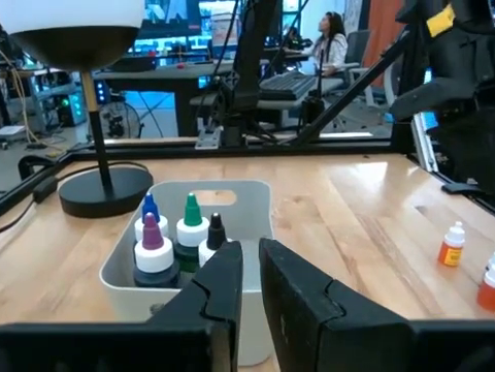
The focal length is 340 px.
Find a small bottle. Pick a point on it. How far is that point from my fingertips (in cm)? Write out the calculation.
Where the fingertips would meet: at (247, 247), depth ≈ 11.0 cm
Small bottle: at (455, 237), depth ≈ 35.4 cm
Forward = object depth − fingertip depth = 35.4 − 11.0 = 24.4 cm
Right of the fingertips ≈ 24.6 cm
Down from the fingertips ≈ 3.2 cm
Straight-line distance = √(forward² + right² + down²) = √(24.4² + 24.6² + 3.2²) = 34.8 cm
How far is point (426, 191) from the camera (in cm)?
54.0
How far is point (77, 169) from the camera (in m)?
0.70
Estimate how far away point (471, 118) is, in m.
0.29
